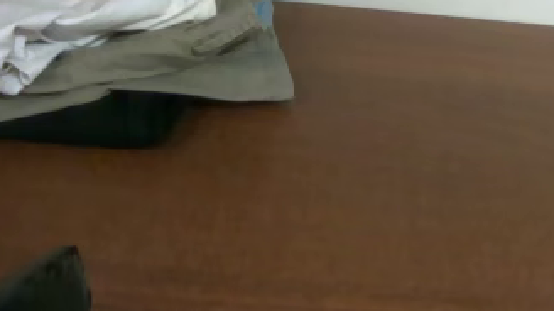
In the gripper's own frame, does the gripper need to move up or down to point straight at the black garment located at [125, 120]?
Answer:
down
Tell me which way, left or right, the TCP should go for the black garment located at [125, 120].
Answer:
left
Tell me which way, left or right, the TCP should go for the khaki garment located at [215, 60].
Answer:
left
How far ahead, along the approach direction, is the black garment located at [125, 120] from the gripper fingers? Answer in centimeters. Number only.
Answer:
24.7
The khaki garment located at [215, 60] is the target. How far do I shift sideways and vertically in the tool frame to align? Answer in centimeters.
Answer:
left by 11.2; down by 10.3
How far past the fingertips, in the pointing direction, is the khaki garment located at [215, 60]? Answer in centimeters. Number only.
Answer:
31.7
